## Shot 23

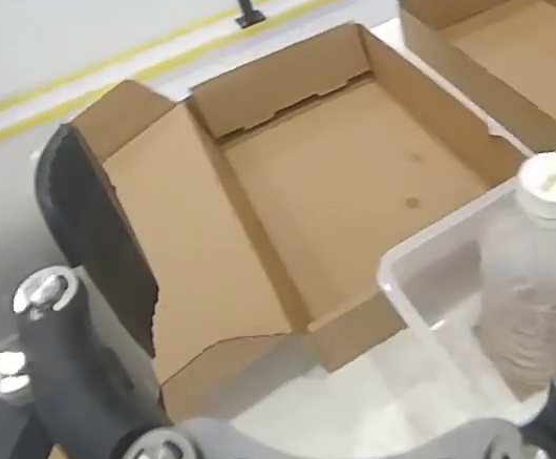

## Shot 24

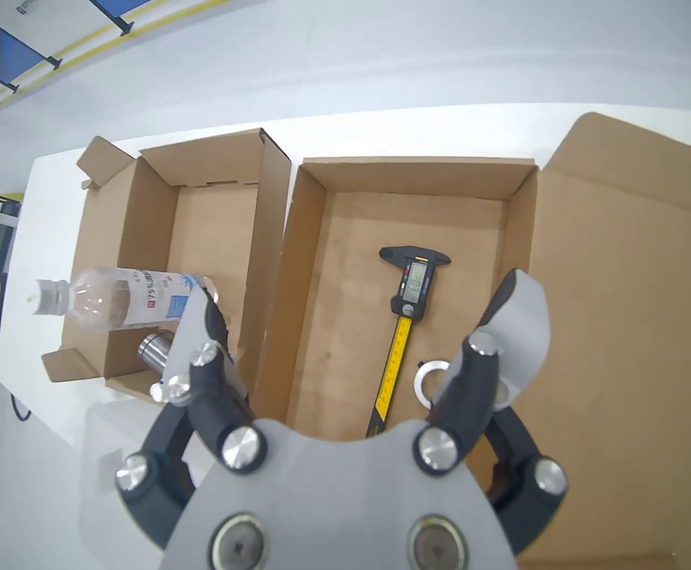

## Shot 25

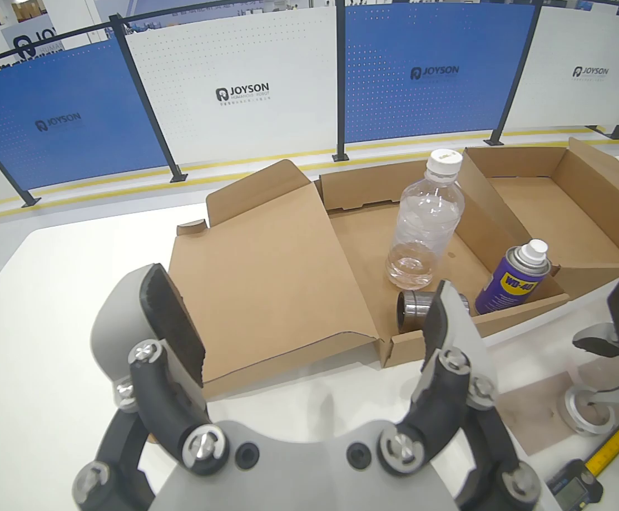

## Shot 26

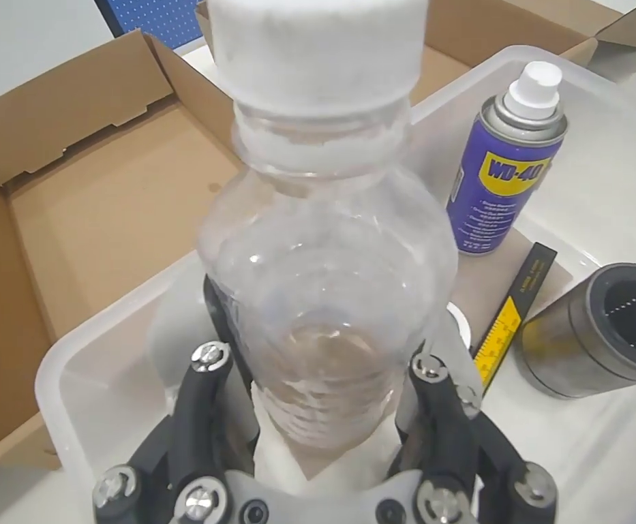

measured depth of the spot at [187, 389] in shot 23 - 336mm.
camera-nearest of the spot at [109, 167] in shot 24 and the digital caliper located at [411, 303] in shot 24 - The digital caliper located at [411, 303] in shot 24.
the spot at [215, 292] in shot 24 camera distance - 349mm.
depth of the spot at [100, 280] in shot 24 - 231mm.
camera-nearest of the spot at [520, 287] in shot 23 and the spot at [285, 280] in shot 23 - The spot at [520, 287] in shot 23.
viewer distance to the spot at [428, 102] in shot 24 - 1116mm.
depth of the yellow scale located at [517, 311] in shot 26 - 198mm.
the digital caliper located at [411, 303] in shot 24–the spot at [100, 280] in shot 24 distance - 299mm.
